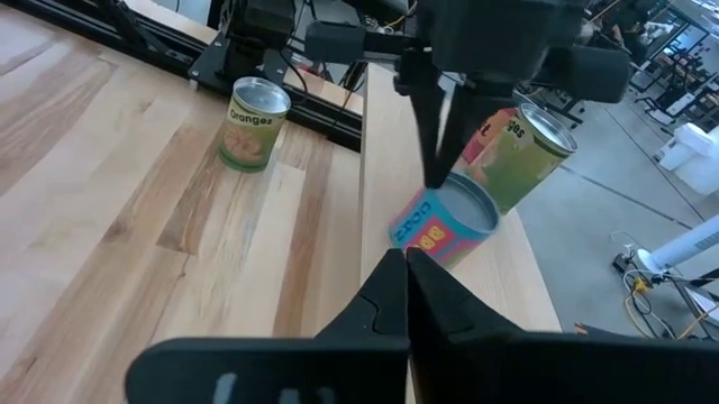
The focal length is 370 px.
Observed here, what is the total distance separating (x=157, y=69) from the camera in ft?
1.724

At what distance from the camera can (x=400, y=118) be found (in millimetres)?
433

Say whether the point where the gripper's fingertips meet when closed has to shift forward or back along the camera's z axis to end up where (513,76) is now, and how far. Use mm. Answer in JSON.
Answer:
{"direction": "forward", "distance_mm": 53}

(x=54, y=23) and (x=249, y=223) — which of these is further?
(x=54, y=23)

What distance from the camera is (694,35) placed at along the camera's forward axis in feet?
14.194

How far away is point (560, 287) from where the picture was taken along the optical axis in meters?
2.140

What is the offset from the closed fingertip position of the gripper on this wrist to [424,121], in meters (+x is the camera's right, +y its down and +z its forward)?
(0.028, -0.069, 0.120)

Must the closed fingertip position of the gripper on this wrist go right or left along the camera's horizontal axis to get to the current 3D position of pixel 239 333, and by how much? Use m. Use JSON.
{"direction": "left", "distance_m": 0.126}

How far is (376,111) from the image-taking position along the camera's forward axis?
0.420 meters

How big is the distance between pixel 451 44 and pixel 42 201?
1.269 feet

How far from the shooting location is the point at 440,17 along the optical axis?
0.160m

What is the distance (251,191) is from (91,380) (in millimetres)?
246

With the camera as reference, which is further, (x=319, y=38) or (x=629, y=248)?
(x=629, y=248)

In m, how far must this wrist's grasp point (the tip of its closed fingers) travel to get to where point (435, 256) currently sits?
0.169

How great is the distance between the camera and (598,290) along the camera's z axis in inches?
91.21

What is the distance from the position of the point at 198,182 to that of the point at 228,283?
0.447ft

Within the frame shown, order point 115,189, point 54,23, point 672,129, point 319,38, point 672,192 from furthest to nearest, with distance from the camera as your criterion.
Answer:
1. point 672,129
2. point 672,192
3. point 54,23
4. point 115,189
5. point 319,38

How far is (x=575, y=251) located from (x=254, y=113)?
2.675 m

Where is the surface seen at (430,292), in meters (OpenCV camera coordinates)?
(0.014, 0.019, 0.075)

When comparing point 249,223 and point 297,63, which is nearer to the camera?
point 249,223

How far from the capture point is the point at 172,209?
15.33 inches

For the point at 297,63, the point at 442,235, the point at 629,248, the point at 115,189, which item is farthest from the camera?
the point at 629,248

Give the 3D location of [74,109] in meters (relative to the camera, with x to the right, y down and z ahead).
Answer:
(-0.334, -0.107, 0.415)

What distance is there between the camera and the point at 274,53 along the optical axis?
581 mm

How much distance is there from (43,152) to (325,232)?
308 millimetres

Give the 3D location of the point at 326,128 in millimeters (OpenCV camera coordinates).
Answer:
(-61, -120, 593)

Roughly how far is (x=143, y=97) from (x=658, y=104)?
6192 millimetres
